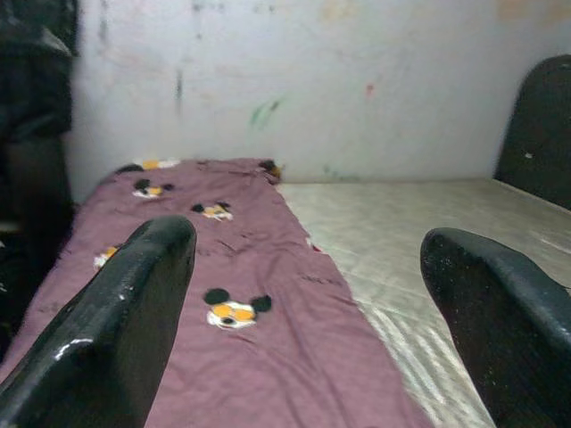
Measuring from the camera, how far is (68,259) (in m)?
0.793

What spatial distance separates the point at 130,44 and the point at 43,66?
336 mm

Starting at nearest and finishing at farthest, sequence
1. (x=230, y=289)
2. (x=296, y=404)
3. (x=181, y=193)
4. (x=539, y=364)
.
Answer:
(x=539, y=364), (x=296, y=404), (x=230, y=289), (x=181, y=193)

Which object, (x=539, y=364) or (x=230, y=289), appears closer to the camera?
(x=539, y=364)

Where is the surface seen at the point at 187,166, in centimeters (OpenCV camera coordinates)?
(-35.3, -16.6, 125.3)

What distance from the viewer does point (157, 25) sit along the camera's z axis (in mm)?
1119

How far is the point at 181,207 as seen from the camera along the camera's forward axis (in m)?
1.041

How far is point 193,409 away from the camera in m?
0.481

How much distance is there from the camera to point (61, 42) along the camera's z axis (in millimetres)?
1046

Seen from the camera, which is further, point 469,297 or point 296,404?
point 296,404

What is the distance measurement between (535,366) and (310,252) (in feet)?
2.717

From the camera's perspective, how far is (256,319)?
66.1 centimetres

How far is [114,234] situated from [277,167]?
685 mm

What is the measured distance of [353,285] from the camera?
0.806m

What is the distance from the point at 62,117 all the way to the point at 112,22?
37.8cm

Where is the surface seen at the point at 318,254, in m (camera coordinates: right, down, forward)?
(0.068, 0.098, 0.888)

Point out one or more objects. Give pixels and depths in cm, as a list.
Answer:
- blanket (224,295): 71.7 cm

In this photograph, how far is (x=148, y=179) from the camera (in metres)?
1.152
